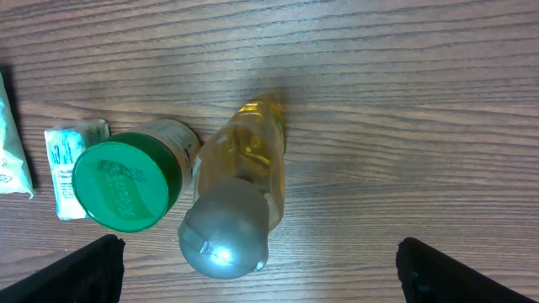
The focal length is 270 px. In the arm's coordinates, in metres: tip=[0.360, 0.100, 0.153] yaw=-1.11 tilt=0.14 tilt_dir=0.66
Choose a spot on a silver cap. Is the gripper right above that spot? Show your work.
Silver cap: pixel (224, 227)
Where the gripper would land: (266, 250)
Gap right in the picture ≈ -0.013 m
Gap up in the picture ≈ 0.012 m
Picture right, in the arm's axes = (cos(yaw), sin(yaw)) = (cos(-1.11), sin(-1.11)) = (0.445, -0.896)
Picture up, in the arm's axes = (-sin(yaw), cos(yaw)) = (0.896, 0.445)
Move = gap right · picture right + gap up · picture up = -0.013 · (0.445, -0.896) + 0.012 · (0.896, 0.445) = (0.005, 0.017) m
Goal = tip + move = (0.360, 0.100) + (0.005, 0.017) = (0.365, 0.117) m
Distance to move = √(0.005² + 0.017²) = 0.018 m
Lined up (within 0.02 m)? 0.018 < 0.02, so yes
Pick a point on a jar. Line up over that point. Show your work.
Jar: pixel (126, 182)
Where the gripper would land: (266, 250)
Gap right in the picture ≈ -0.093 m
Gap up in the picture ≈ -0.010 m, after correcting for the viewing angle (in raw pixels, the point is above the landing spot)
Picture right, in the arm's axes = (cos(yaw), sin(yaw)) = (cos(-1.11), sin(-1.11)) = (0.445, -0.896)
Picture up, in the arm's axes = (-sin(yaw), cos(yaw)) = (0.896, 0.445)
Move = gap right · picture right + gap up · picture up = -0.093 · (0.445, -0.896) + (-0.010) · (0.896, 0.445) = (-0.050, 0.079) m
Goal = tip + move = (0.360, 0.100) + (-0.050, 0.079) = (0.310, 0.179) m
Distance to move = √((-0.050)² + 0.079²) = 0.093 m
Lined up already (within 0.02 m)? 0.093 ≥ 0.02, so no
